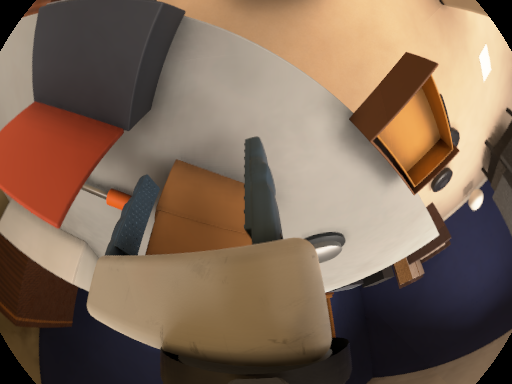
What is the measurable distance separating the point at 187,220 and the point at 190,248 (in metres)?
0.029

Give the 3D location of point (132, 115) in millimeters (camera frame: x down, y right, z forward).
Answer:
(-64, -104, 113)

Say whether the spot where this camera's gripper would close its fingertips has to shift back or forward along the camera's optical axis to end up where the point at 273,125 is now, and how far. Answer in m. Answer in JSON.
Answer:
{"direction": "forward", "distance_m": 0.049}

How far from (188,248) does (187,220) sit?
0.096ft

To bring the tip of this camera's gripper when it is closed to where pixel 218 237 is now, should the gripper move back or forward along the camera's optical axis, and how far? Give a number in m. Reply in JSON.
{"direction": "forward", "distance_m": 0.037}

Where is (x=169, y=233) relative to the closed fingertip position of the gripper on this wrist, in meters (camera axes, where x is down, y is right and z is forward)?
(0.070, -0.073, 0.012)

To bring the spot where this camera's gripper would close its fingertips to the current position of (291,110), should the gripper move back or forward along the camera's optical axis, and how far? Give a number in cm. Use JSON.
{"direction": "forward", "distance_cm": 3.5}

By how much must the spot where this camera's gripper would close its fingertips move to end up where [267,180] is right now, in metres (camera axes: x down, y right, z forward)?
(0.026, 0.012, -0.040)

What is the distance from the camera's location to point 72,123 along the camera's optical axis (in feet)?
0.277

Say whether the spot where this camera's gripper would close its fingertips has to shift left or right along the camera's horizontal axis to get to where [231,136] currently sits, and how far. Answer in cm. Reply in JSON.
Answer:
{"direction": "left", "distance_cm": 2.2}

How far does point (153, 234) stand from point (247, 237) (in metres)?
0.098

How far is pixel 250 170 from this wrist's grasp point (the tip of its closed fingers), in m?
0.041

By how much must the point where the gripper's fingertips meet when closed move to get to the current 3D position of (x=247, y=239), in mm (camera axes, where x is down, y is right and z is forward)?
(84, -3, 54)

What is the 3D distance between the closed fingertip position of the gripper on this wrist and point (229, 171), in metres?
0.100

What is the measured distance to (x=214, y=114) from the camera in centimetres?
16.8

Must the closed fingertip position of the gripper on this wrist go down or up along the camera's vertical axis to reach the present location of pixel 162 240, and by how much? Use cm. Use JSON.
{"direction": "down", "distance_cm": 7.5}

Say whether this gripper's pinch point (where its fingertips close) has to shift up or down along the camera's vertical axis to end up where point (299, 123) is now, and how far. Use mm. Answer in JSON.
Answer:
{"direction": "up", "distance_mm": 44}

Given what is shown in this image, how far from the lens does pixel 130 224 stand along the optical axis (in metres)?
0.111

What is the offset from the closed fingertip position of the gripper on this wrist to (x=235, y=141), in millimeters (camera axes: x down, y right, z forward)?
(-26, -18, 62)

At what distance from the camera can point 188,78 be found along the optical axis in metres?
0.136
